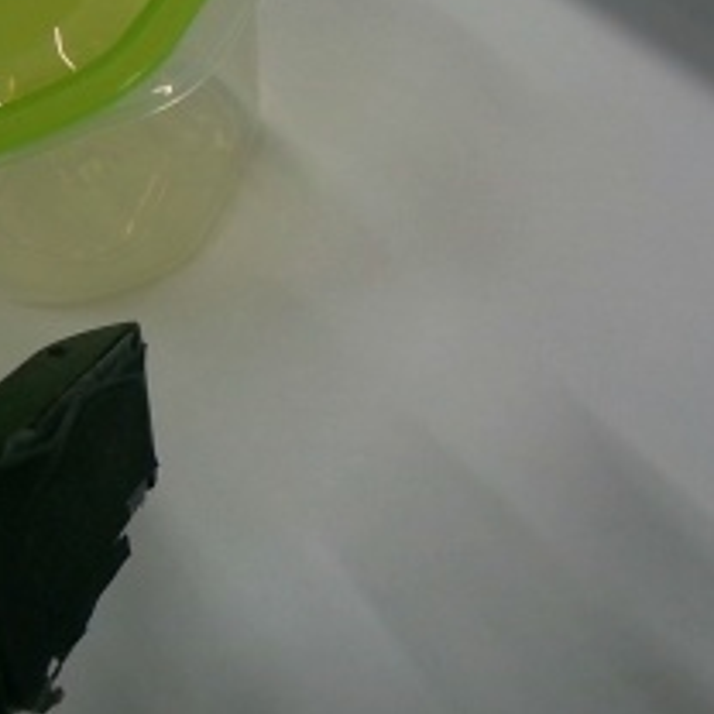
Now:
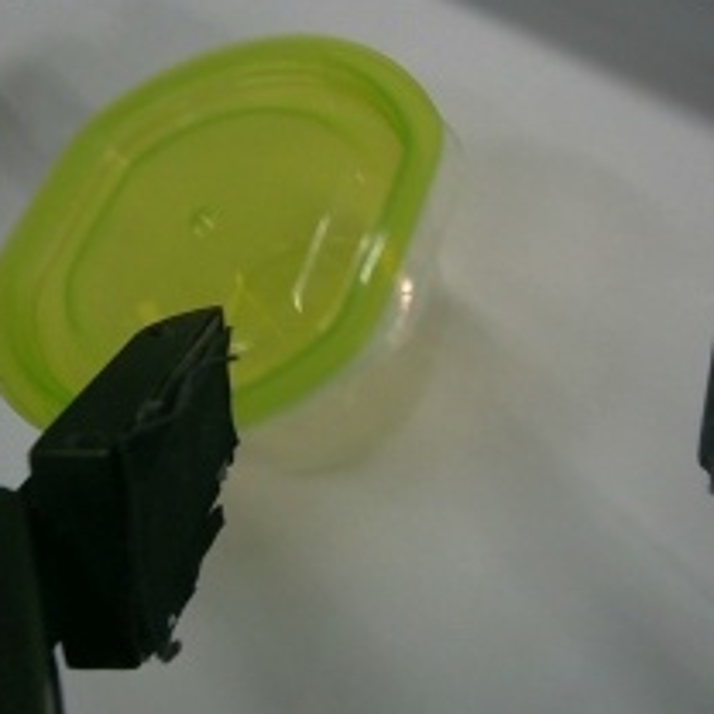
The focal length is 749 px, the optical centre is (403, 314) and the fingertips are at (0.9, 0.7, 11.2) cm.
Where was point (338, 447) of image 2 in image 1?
[105, 281]
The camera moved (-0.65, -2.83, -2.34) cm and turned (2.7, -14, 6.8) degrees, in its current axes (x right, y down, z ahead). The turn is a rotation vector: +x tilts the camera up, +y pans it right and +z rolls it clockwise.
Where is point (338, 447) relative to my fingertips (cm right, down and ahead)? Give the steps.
Same point in image 1: (105, 281)
Lens distortion: small
Corrected for the turn = (105, 281) rotated by (-2.7, 14, -6.8) degrees = (302, 340)
Shift in y = 340 - 447 = -107 px
Pixels from centre = 340 - 314 = 26 px
Depth = (focal length * move down - pixels from centre * move ahead) / shift = (749 * (-2.83) - 26 * (-2.34)) / (-107) = (-2119.67 - (-60.84)) / (-107) = -2058.83 / (-107) = 19.2 cm
Right of the camera = (x - centre x) * depth / focal length = (338 - 403) * 19.2 / 749 = -1.7 cm
Down from the camera = (y - centre y) * depth / focal length = (447 - 314) * 19.2 / 749 = 3.4 cm
From the fingertips = (right, down, depth) - fingertips = (-1.7, 3.4, 19.2) - (0.9, 0.7, 11.2) = (-2.6, 2.7, 8.0) cm
Between the fingers? no
